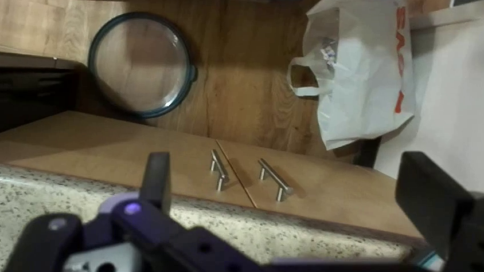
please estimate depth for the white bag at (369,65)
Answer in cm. 102cm
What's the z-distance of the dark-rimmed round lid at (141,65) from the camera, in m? 1.26m
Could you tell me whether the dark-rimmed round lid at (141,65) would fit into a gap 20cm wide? No
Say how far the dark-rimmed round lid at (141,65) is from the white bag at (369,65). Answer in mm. 640mm
